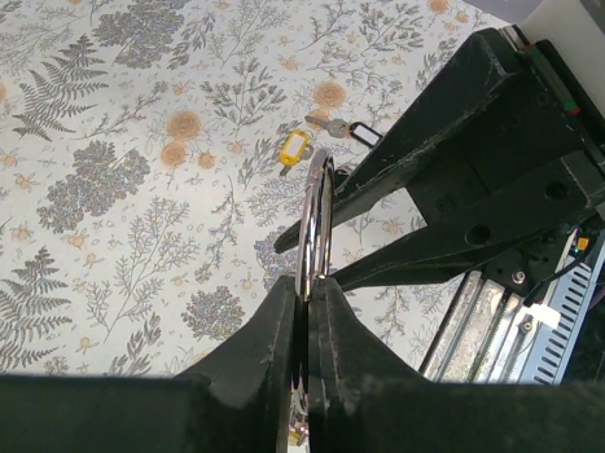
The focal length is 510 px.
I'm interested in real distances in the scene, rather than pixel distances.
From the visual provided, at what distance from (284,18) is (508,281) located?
43.8 centimetres

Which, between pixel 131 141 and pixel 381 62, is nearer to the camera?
pixel 131 141

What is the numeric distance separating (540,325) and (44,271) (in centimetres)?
52.7

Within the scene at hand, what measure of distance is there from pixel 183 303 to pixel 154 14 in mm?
389

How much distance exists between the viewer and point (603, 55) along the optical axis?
16.2 cm

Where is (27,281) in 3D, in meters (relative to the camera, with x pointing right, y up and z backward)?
(-0.283, -0.057, -0.521)

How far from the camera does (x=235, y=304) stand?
52.5 cm

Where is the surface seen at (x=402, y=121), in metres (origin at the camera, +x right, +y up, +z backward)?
(0.040, 0.042, -0.200)

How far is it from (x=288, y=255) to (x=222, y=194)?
0.103 meters

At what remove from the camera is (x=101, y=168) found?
0.573m

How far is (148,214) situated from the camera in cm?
55.6

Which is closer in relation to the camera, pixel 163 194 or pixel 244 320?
pixel 244 320

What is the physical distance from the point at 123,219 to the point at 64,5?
12.64 inches

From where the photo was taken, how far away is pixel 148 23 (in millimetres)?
654

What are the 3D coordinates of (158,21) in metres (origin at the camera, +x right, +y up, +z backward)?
(-0.187, 0.268, -0.655)

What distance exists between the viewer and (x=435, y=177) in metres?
0.231

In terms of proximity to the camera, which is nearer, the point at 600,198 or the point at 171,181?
the point at 600,198

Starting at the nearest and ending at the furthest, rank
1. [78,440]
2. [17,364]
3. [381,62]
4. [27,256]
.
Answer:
[78,440] → [17,364] → [27,256] → [381,62]

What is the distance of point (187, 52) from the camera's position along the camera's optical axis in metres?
0.639

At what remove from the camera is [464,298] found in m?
0.542

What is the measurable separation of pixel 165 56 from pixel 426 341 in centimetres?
46.5

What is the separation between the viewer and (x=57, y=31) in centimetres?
64.1

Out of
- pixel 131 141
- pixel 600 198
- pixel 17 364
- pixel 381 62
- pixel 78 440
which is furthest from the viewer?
pixel 381 62
